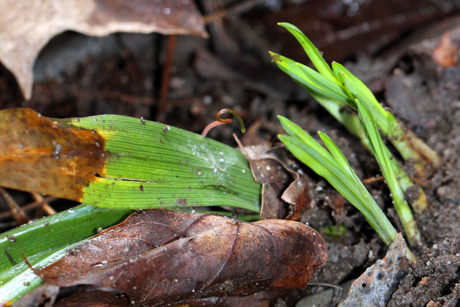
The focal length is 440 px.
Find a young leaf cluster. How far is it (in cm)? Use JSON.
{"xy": [337, 175], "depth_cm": 10.7}
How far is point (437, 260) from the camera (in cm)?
10.6
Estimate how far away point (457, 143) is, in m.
0.136
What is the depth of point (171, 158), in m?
0.106
